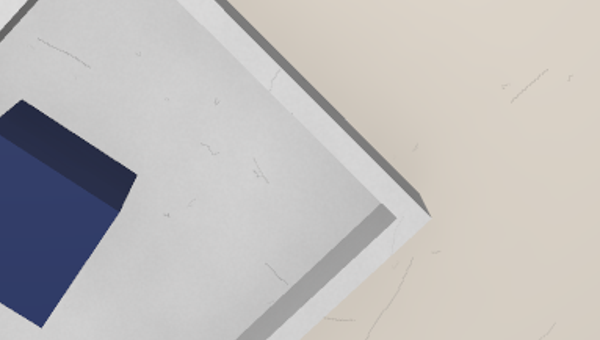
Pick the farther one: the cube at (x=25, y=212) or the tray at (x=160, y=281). The tray.
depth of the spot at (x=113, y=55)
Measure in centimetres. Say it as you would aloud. Twenty-five centimetres.
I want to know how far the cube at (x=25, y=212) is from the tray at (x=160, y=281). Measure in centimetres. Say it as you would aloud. Five centimetres.
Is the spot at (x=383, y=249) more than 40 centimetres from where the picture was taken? Nope.
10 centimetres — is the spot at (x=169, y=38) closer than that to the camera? Nope.
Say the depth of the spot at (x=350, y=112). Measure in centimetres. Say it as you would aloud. Twenty-six centimetres.
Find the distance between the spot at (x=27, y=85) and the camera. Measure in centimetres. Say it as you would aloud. Twenty-five centimetres.
